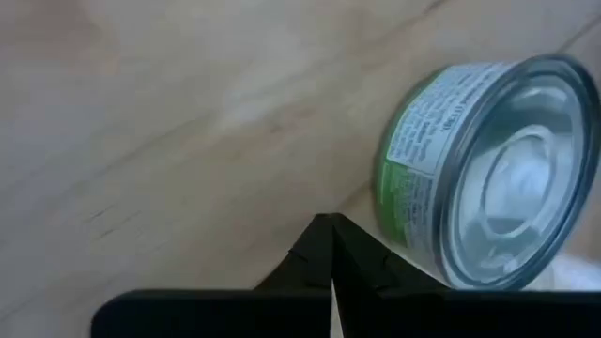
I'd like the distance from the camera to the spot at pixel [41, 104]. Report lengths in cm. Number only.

6.1

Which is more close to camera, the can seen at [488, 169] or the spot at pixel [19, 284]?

spot at pixel [19, 284]

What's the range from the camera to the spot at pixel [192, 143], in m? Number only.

0.078

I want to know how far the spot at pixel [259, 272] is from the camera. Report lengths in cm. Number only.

9.7

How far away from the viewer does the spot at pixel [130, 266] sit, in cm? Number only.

7.9

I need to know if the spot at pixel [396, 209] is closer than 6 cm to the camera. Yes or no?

no

